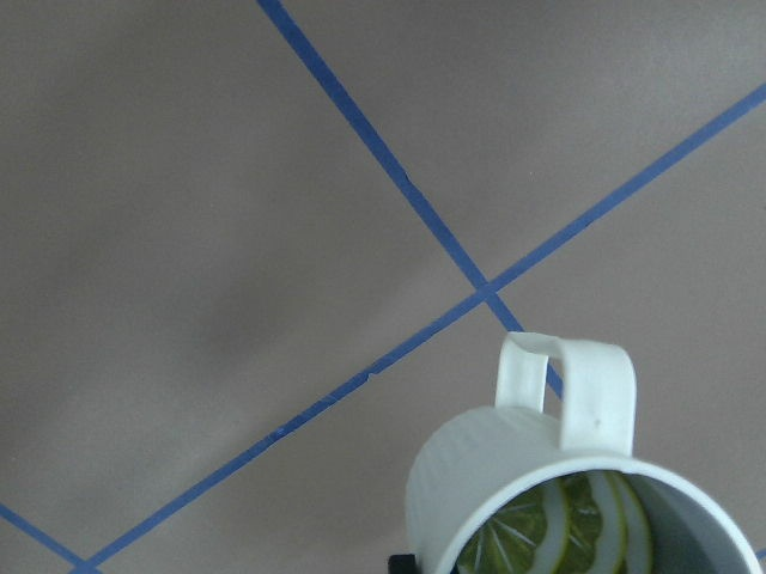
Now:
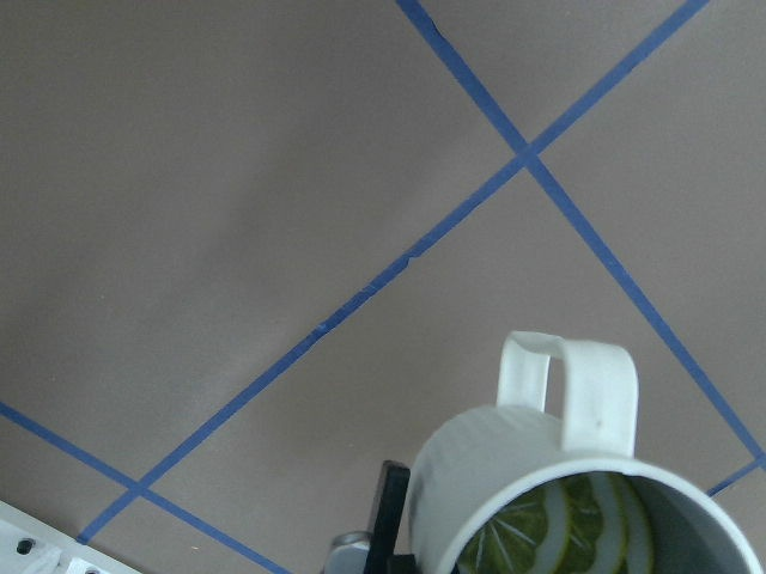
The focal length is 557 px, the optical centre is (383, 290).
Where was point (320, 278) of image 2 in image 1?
[281, 386]
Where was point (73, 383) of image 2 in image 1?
[32, 464]
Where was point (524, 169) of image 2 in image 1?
[484, 303]
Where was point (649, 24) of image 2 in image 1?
[607, 187]
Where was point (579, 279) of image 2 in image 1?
hidden
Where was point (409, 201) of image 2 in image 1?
[373, 323]
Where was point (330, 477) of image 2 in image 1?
[277, 570]
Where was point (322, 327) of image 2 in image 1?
[280, 430]
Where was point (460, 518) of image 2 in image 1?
moved
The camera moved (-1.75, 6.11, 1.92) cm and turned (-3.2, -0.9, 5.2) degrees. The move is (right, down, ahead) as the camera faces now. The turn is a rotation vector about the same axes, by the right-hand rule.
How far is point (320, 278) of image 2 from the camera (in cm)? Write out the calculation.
Same point in image 1: (281, 386)
Lens distortion: small
With the camera's turn undone = (281, 386) rotated by (3.2, 0.9, -5.2) degrees = (298, 362)
Disparity in y = 362 − 278 = 84 px
Pixels from centre = 362 − 290 = 72 px
Depth = (focal length × move down − pixels from centre × move ahead) ÷ disparity = (557 × 6.11 − 72 × 1.92) ÷ 84 = (3403.27 − 138.24) ÷ 84 = 3265.03 ÷ 84 = 38.9 cm
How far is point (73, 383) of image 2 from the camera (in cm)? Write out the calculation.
Same point in image 1: (32, 464)
Lens distortion: small
With the camera's turn undone = (32, 464) rotated by (3.2, 0.9, -5.2) degrees = (65, 459)
Disparity in y = 459 − 383 = 76 px
Pixels from centre = 459 − 290 = 169 px
Depth = (focal length × move down − pixels from centre × move ahead) ÷ disparity = (557 × 6.11 − 169 × 1.92) ÷ 76 = (3403.27 − 324.48) ÷ 76 = 3078.79 ÷ 76 = 40.5 cm
